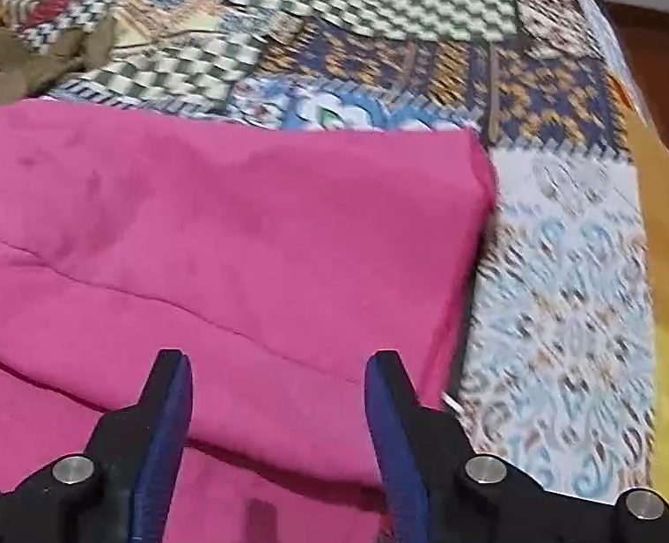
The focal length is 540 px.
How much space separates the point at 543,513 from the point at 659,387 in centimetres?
21.0

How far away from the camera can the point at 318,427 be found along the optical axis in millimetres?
205

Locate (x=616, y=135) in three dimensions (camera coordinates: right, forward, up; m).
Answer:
(0.192, 0.323, 0.087)

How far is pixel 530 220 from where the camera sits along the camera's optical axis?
0.299 metres

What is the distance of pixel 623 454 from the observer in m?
0.211

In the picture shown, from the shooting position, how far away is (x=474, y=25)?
1.456ft

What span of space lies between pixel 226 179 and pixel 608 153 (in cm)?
24.0

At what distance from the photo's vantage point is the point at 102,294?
8.69 inches

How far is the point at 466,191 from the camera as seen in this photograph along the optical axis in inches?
11.57

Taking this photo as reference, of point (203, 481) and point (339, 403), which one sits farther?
point (339, 403)

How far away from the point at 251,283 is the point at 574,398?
15.8cm

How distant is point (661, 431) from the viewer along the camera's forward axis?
22.0cm

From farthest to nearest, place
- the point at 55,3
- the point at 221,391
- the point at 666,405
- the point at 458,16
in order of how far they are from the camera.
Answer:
the point at 55,3, the point at 458,16, the point at 666,405, the point at 221,391

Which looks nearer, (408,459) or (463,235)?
(408,459)

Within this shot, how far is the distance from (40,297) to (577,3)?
20.61 inches

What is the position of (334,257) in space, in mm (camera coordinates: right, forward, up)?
(0, 269, 7)

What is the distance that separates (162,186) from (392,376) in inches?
7.99

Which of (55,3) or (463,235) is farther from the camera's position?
(55,3)

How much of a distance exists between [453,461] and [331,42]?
42.2 centimetres

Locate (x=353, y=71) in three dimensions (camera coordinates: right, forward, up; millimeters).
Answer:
(17, 399, 153)

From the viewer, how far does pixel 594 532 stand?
70 millimetres

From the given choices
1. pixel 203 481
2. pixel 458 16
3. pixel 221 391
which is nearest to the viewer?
pixel 203 481

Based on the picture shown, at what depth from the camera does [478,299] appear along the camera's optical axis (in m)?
0.269
